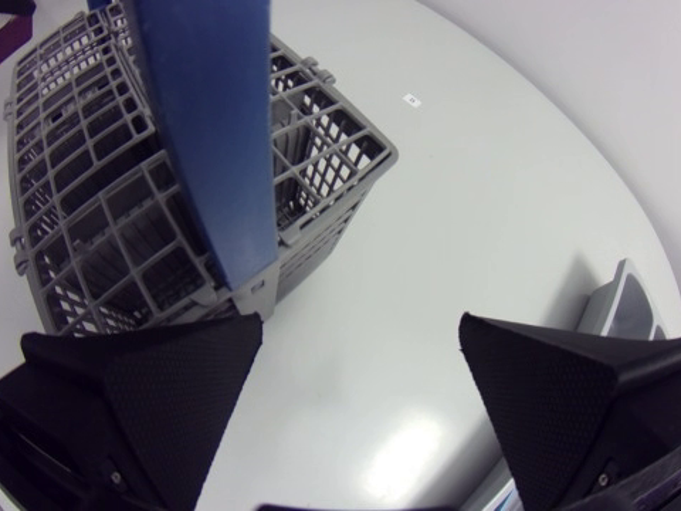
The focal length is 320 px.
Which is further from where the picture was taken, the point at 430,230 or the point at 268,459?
the point at 430,230

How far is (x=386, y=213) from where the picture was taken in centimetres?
25.4

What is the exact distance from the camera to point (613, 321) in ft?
0.877

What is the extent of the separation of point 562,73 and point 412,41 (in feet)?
0.866

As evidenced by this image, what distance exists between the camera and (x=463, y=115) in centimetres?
32.3

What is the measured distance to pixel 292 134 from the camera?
0.422 ft

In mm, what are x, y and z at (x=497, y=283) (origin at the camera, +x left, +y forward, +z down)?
(-135, 255, 25)

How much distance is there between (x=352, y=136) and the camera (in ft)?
0.412

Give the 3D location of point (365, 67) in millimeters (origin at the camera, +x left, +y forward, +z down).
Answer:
(-25, 314, -208)

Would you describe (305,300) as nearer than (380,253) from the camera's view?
Yes

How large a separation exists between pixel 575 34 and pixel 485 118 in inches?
9.83

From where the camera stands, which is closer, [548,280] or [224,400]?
[224,400]

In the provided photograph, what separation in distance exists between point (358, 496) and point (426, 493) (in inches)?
2.02

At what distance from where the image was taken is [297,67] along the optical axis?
0.424 feet

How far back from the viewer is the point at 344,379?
0.668 feet

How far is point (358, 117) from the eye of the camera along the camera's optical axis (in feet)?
0.417

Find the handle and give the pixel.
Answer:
[207, 128]

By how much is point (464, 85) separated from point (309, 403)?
388mm
